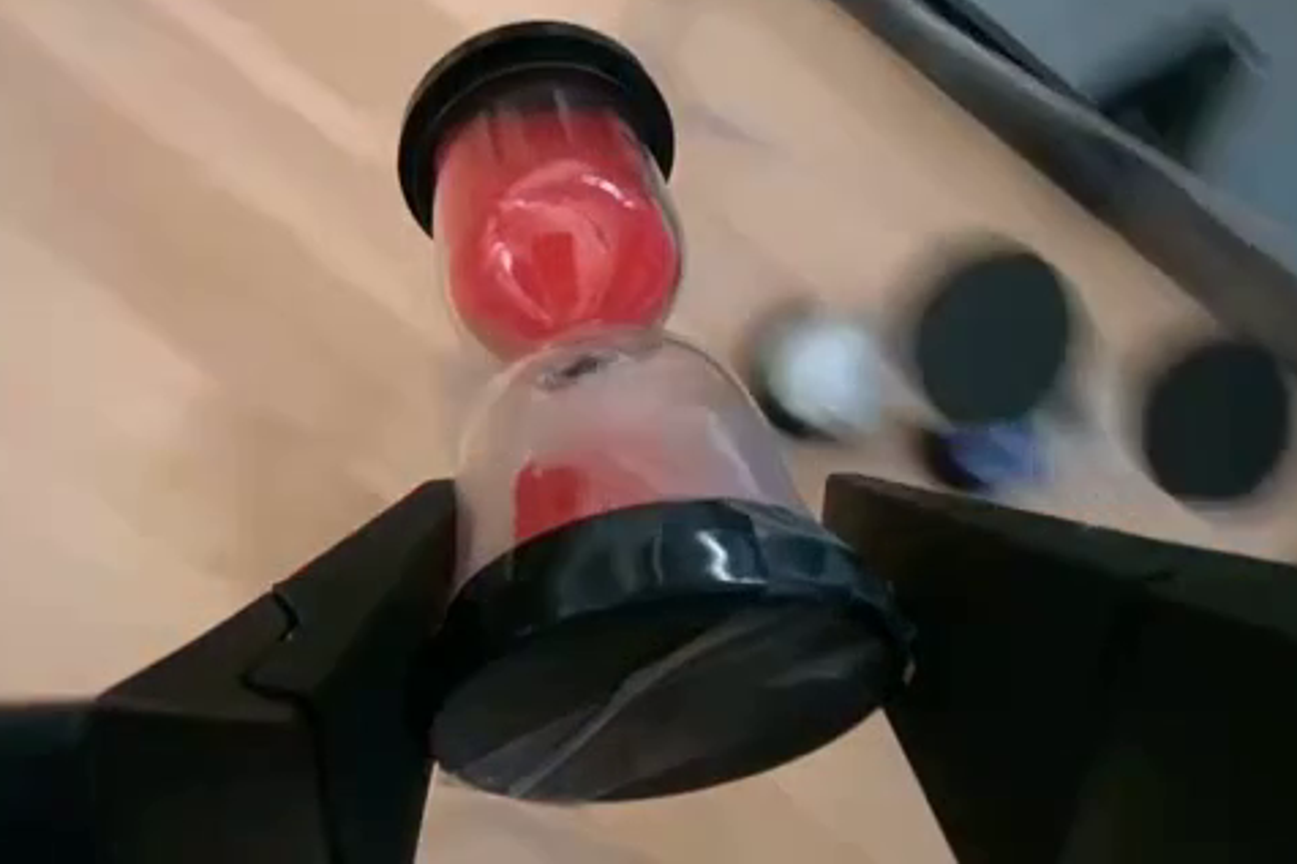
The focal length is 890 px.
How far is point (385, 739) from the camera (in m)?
0.075
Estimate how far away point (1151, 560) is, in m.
0.066
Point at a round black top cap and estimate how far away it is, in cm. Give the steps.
Pixel: (674, 641)
Opposite edges: (441, 681), (897, 615)
Size in pixels = √((897 - 441)² + (681 - 615)²) = 461 px
Physical size ≈ 4.0 cm
Distance = focal length · physical size / size in pixels = 890 · 4.0 / 461 = 7.7 cm
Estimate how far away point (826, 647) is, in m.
0.077
